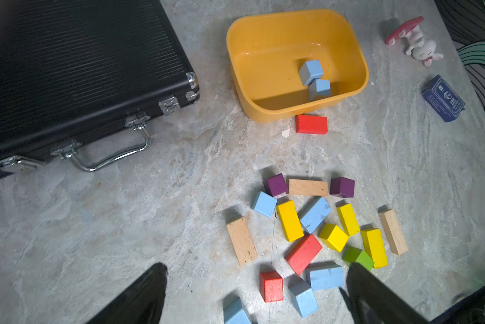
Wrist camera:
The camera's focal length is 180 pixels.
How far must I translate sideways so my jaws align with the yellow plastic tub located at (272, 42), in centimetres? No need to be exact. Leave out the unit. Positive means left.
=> -3
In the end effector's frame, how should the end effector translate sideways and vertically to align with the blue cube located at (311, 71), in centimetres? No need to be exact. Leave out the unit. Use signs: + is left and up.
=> -10, 8
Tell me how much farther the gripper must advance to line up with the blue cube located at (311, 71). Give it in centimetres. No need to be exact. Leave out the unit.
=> 32
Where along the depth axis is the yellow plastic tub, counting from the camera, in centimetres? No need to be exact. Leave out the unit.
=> 36
